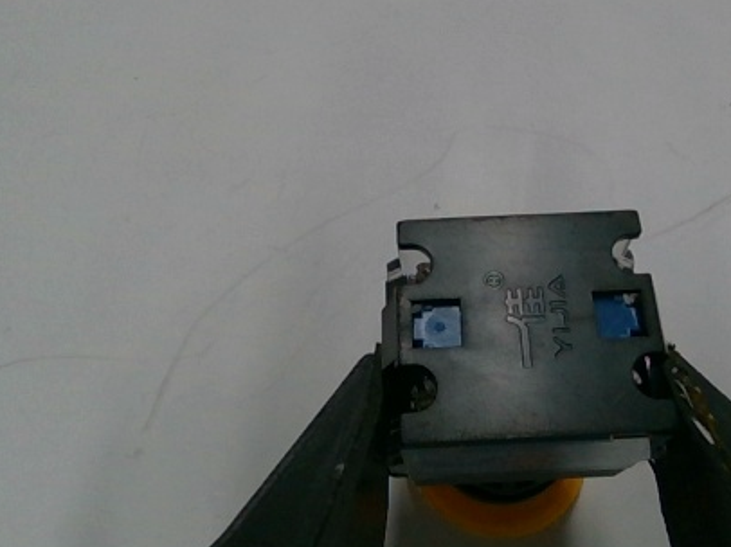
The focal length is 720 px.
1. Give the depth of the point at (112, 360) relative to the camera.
Estimated at 18.0 centimeters.
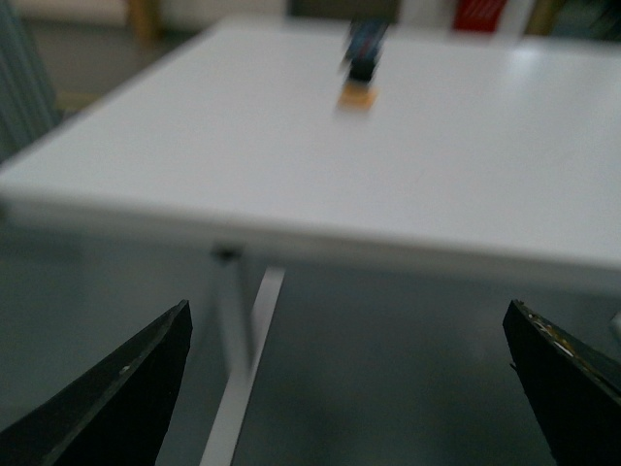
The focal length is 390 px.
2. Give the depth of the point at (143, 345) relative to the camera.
Estimated at 8.1 centimeters.
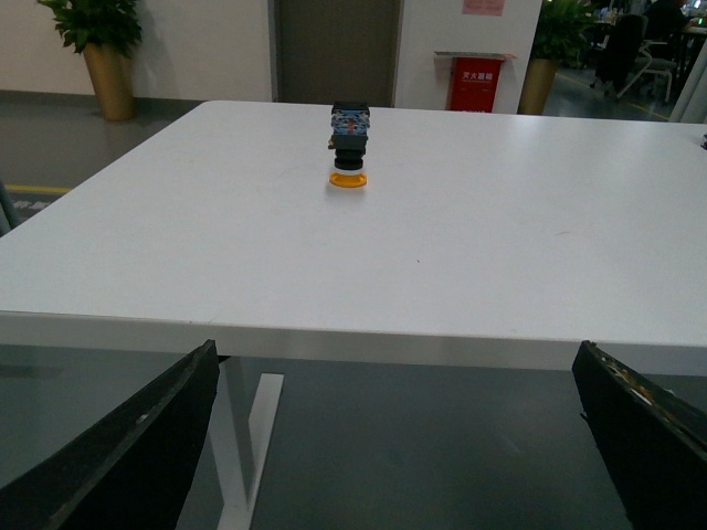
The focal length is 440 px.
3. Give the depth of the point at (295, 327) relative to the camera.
Estimated at 26.9 centimeters.
